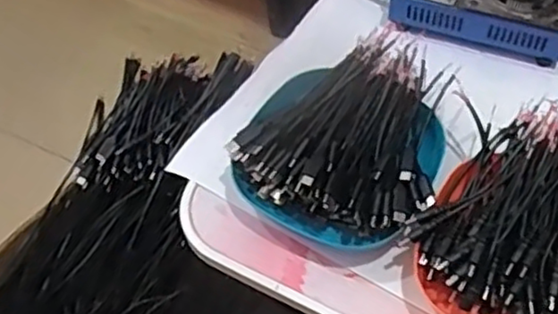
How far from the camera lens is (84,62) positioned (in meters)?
1.385

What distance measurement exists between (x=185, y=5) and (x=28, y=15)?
11.36 inches

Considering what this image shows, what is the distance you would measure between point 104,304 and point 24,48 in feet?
2.661

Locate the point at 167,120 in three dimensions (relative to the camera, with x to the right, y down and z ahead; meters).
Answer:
(-0.110, -0.037, 0.716)

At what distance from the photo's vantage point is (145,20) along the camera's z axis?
4.598ft

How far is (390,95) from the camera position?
50.3 cm

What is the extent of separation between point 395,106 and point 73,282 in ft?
1.283

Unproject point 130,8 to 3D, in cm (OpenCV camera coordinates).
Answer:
(-28.6, -28.9, 140.4)

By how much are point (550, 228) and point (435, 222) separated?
0.076 meters

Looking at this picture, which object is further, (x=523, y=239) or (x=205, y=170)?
(x=205, y=170)

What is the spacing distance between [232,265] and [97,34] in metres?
1.012

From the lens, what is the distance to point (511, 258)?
0.426 m

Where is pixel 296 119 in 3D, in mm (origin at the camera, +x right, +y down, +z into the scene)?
(13, -26, 491)

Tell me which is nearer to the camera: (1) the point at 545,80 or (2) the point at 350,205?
(2) the point at 350,205

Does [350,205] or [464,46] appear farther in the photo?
[464,46]

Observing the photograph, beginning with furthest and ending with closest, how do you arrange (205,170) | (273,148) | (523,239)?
(205,170) > (273,148) > (523,239)

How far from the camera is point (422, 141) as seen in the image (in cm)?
49.3

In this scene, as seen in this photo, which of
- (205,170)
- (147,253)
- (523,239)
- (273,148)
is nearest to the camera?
(523,239)

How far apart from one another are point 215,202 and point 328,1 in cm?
22.3

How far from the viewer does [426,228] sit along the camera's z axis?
44.1cm

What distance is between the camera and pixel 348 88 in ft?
1.646

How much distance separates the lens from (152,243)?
70.1cm

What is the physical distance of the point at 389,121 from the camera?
0.494m
